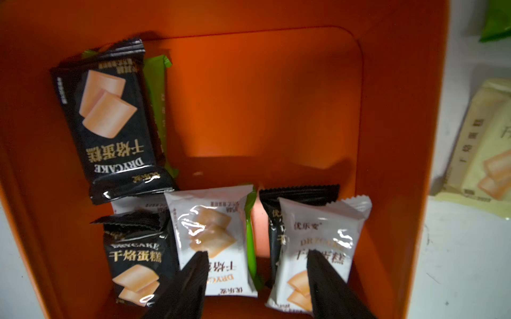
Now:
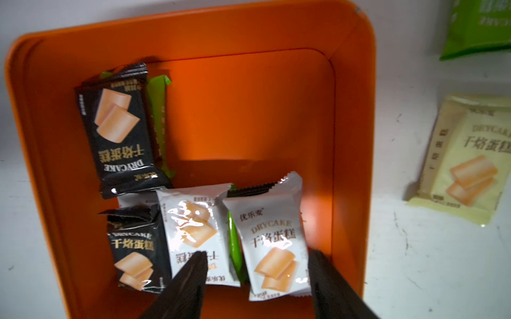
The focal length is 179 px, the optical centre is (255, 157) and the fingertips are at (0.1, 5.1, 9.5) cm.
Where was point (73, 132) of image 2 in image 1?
[51, 125]
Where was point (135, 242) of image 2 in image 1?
[139, 254]
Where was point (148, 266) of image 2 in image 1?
[154, 279]
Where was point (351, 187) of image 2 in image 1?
[392, 186]
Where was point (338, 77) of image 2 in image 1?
[368, 61]
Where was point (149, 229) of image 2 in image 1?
[156, 238]
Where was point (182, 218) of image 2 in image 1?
[196, 225]
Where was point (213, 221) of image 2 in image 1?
[233, 228]
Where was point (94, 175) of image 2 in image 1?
[81, 177]
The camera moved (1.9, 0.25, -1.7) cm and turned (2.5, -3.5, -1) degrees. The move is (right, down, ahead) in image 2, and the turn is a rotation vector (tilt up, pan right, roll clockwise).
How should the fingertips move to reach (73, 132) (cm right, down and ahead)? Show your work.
Match in image 1: (51, 125)
Lens distortion: small
With the camera's turn undone = (51, 125) rotated by (-2.5, 3.5, 1) degrees = (76, 132)
Disparity in x = 76 - 73 = 3 px, too small to triangulate
Depth ~ 11.6 cm
Right of the camera = (x - centre x) * depth / focal length = (73 - 255) * 11.6 / 179 = -11.8 cm
Down from the camera = (y - centre y) * depth / focal length = (132 - 157) * 11.6 / 179 = -1.6 cm
From the fingertips = (right, down, depth) - fingertips = (-11.8, -1.6, 11.6) - (0.1, 5.1, 9.5) = (-11.9, -6.7, 2.1) cm
Between the fingers? no
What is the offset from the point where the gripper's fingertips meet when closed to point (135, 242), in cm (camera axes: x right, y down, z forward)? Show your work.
Match in image 1: (139, 254)
Lens distortion: small
With the camera's turn undone = (139, 254) rotated by (-2.5, 3.5, 1) degrees = (150, 259)
Disparity in y = 259 - 242 = 17 px
Pixels from centre = 259 - 157 = 102 px
Depth = (focal length * move down - pixels from centre * move ahead) / disparity = (179 * 0.25 - 102 * (-1.7)) / 17 = (44.75 - (-173.4)) / 17 = 218.15 / 17 = 12.8 cm
Right of the camera ~ -8.6 cm
Down from the camera ~ 5.7 cm
From the fingertips = (right, down, depth) - fingertips = (-8.6, 5.7, 12.8) - (0.1, 5.1, 9.5) = (-8.7, 0.6, 3.3) cm
Between the fingers? no
